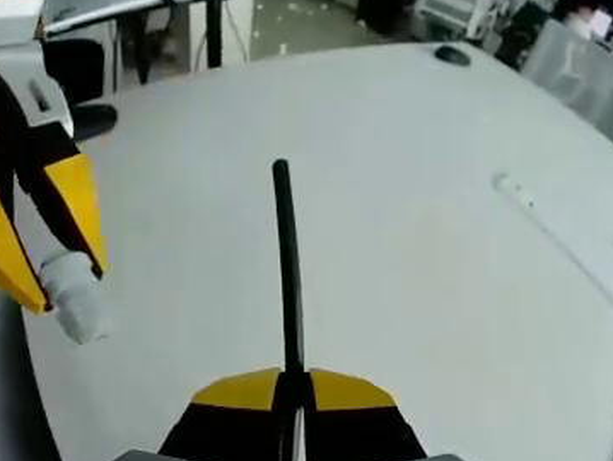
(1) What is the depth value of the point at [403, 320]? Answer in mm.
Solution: approx. 309 mm
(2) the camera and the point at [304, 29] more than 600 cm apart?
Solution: no
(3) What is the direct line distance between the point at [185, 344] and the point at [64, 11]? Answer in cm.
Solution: approx. 54.4 cm
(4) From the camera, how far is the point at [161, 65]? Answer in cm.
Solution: approx. 190.9 cm
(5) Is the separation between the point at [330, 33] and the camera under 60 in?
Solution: no
